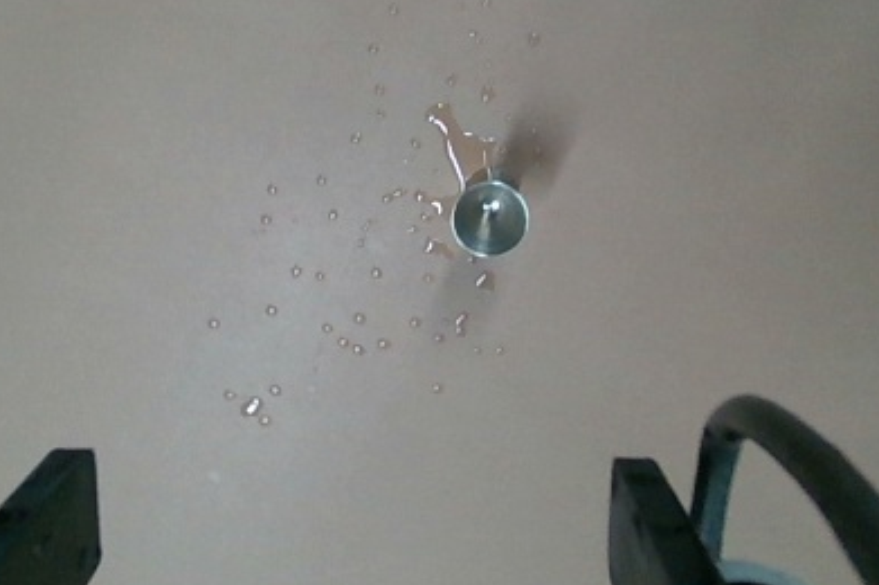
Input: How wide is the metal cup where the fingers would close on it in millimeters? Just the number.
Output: 47
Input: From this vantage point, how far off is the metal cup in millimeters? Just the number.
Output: 562
